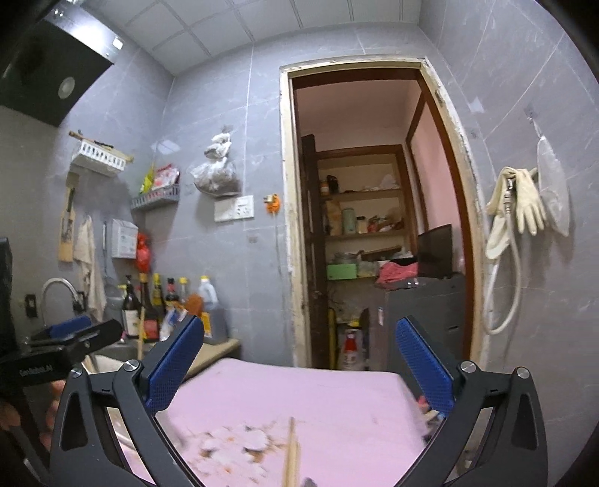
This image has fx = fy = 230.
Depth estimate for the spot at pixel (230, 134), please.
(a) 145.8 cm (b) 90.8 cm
b

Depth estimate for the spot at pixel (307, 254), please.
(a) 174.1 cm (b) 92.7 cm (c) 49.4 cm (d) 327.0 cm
b

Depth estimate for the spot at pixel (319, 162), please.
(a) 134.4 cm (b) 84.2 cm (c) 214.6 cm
c

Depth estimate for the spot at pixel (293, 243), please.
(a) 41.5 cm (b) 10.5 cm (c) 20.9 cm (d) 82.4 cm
d

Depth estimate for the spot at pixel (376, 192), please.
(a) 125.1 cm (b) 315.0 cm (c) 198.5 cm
c

